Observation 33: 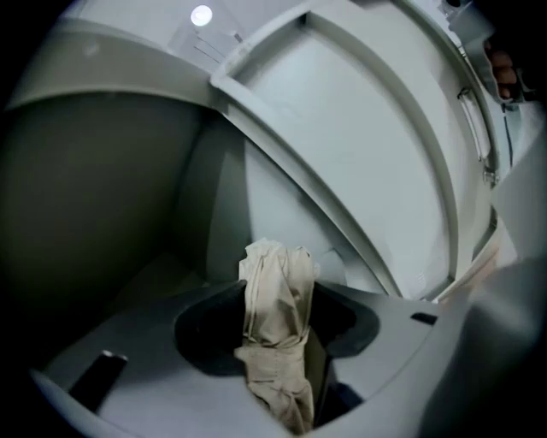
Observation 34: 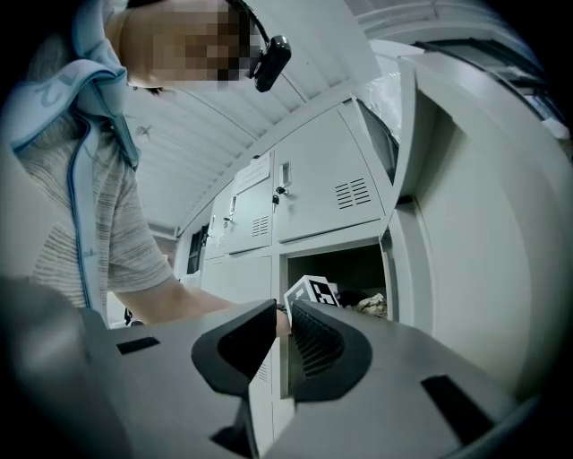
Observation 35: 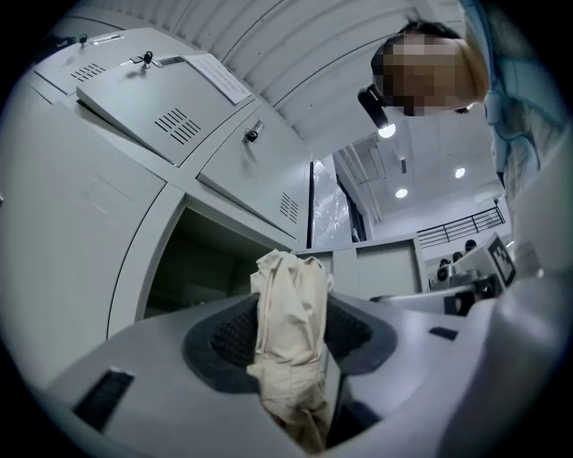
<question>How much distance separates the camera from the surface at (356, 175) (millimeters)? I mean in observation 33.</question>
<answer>97 millimeters.</answer>
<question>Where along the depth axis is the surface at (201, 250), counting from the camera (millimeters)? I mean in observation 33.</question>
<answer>258 millimeters.</answer>
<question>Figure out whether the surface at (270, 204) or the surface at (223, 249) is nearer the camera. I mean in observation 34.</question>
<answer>The surface at (270, 204).</answer>
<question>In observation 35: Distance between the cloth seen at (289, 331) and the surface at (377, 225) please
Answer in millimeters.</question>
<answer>6752 millimeters.</answer>
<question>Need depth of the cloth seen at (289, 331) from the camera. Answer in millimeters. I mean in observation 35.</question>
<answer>67 millimeters.</answer>
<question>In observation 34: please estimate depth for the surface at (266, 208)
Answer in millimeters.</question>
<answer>445 millimeters.</answer>
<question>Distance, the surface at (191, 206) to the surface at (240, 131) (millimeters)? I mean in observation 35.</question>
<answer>204 millimeters.</answer>
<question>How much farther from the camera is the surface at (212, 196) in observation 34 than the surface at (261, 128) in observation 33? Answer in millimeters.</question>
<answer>2148 millimeters.</answer>
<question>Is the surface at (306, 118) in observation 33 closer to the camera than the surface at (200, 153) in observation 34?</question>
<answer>Yes.</answer>
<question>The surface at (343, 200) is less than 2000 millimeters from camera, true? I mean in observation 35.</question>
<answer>Yes.</answer>
